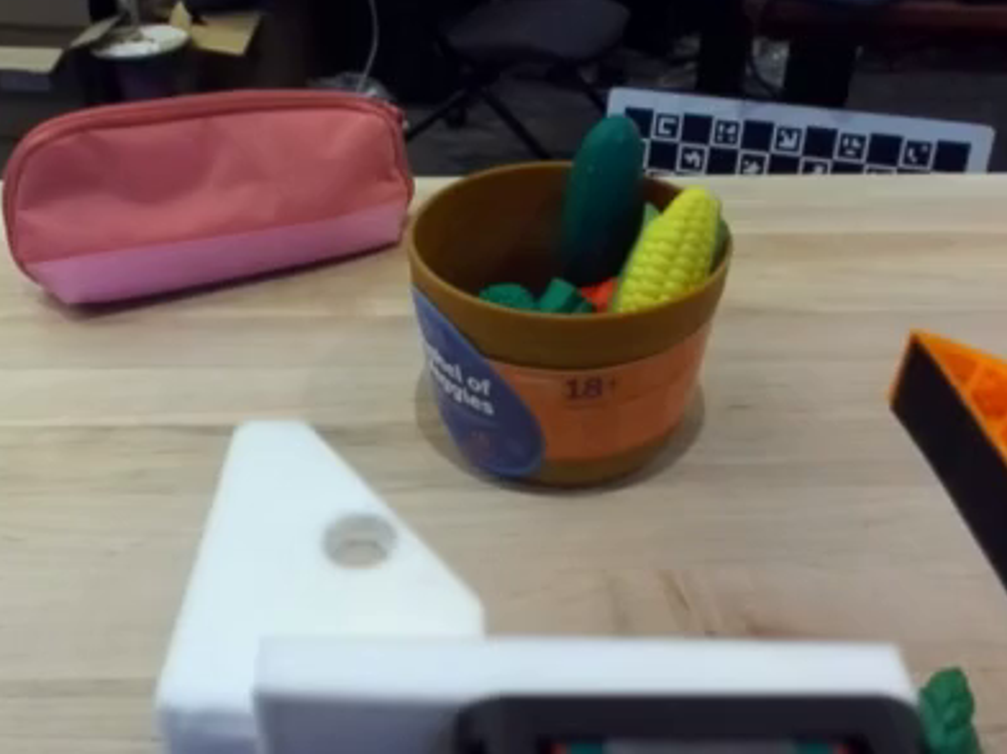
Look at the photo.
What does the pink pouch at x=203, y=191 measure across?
Approximately 10.9 cm.
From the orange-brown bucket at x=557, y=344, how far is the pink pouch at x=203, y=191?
Approximately 27.8 cm.
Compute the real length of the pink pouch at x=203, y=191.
Approximately 23.4 cm.
